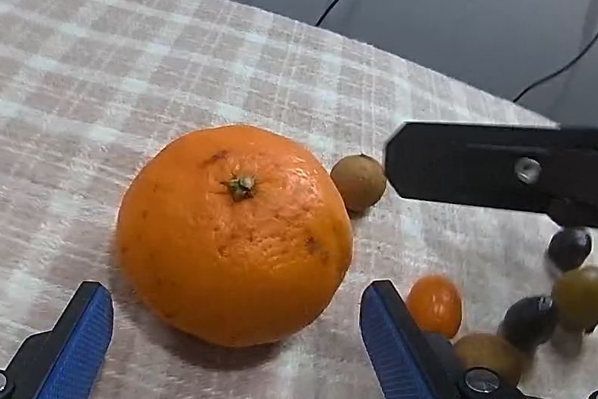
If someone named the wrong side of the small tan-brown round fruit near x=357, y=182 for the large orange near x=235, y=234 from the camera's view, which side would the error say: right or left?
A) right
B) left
A
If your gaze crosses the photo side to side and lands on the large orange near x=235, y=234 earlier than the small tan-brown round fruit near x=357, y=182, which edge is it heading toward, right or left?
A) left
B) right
B
